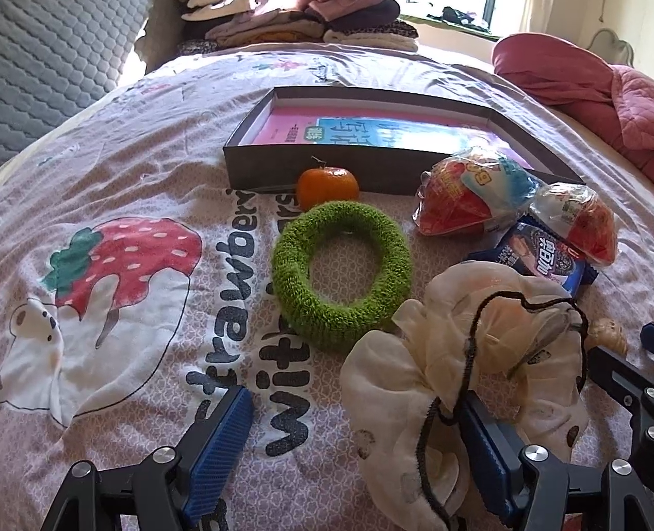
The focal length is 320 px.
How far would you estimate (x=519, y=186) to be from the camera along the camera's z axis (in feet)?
0.48

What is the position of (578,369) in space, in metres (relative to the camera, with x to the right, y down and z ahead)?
(0.092, 0.035, 0.085)

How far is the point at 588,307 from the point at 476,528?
152 mm

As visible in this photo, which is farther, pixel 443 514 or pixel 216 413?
pixel 216 413

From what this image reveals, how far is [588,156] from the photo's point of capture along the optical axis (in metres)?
0.38

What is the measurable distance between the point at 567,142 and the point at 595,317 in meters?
0.46

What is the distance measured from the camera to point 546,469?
52 millimetres

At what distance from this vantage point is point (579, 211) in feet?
0.51

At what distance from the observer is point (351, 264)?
0.16 metres

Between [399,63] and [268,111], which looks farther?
[399,63]

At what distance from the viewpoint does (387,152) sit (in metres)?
0.20

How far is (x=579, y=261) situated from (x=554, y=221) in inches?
1.35

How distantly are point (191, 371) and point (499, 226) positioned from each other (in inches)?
6.82

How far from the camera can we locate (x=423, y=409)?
7.9 centimetres

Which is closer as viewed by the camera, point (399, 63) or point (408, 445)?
point (408, 445)

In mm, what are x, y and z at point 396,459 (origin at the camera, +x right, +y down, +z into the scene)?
(18, 51, 72)

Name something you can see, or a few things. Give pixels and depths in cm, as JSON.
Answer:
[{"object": "bedspread", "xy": [121, 272], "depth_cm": 15.6}, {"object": "pink-and-blue book", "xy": [359, 133], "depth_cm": 30.9}, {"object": "blue biscuit pack", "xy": [539, 256], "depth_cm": 14.8}, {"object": "tangerine", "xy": [328, 185], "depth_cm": 18.6}, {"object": "cream scrunchie", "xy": [462, 365], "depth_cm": 8.6}]

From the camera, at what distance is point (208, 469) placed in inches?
2.69
